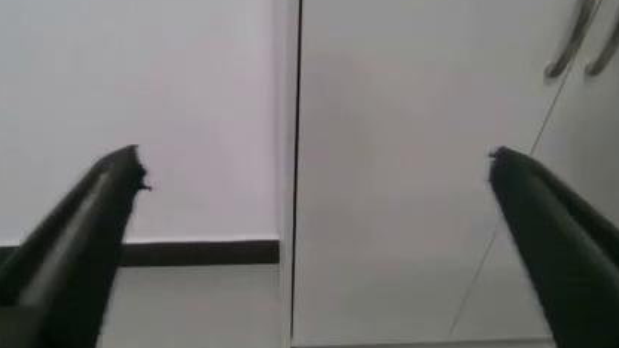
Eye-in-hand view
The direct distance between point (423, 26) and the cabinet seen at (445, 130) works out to 4.8 inches.
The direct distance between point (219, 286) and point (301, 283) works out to 15.6 inches.
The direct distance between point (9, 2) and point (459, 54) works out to 23.7 inches.
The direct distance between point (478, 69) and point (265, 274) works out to 27.2 inches.
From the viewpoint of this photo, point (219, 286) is 39.3 inches away.
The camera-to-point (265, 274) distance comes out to 40.4 inches.
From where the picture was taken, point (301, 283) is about 25.8 inches away.
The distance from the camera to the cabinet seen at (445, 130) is 19.9 inches.
